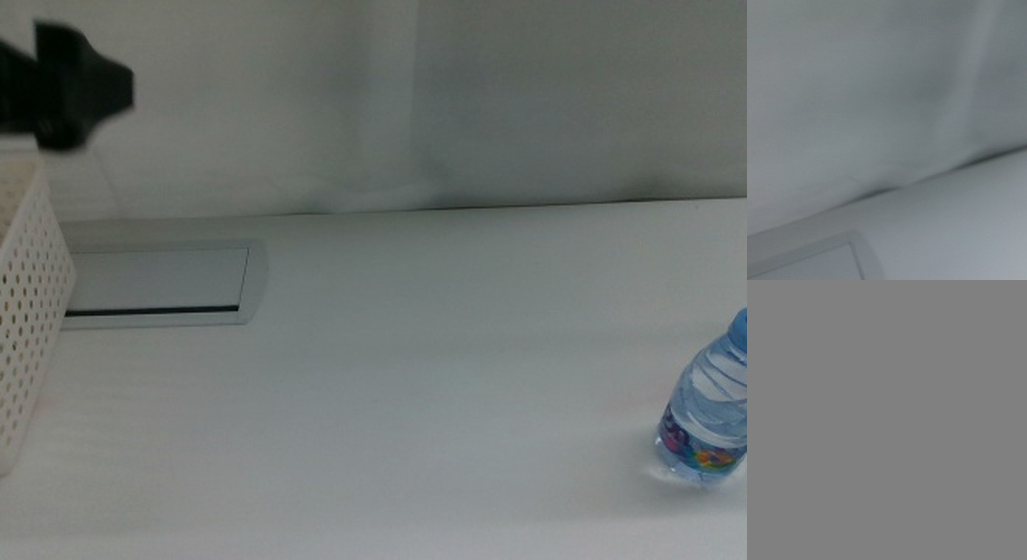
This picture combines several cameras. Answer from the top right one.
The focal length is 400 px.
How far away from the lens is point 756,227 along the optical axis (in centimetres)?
48.5

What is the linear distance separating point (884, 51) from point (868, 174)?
180mm

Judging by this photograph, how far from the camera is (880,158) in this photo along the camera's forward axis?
0.469 metres

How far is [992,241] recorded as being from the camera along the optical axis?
46.9cm

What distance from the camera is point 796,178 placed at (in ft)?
1.436

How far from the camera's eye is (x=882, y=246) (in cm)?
48.2

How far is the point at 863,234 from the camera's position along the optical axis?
0.492 metres

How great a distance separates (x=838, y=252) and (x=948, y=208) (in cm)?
14.7

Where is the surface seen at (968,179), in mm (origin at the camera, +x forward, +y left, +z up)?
(524, -108, -53)

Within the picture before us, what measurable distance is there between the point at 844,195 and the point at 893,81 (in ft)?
0.590

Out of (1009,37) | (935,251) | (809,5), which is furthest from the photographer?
(935,251)

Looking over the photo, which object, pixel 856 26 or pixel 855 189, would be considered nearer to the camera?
pixel 856 26

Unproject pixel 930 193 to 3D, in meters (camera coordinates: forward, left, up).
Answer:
(0.518, -0.057, -0.070)

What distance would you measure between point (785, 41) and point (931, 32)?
0.416 ft

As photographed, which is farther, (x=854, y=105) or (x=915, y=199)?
(x=915, y=199)

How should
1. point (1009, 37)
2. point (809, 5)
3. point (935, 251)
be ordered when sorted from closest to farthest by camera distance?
point (809, 5) < point (1009, 37) < point (935, 251)

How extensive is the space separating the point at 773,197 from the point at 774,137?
0.095 m

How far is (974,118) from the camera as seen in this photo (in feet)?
1.544

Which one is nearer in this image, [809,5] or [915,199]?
[809,5]

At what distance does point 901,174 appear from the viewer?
0.507m

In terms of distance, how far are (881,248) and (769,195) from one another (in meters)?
0.145

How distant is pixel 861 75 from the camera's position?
1.193ft

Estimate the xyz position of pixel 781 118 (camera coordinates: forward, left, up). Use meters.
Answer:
(0.371, 0.096, 0.020)
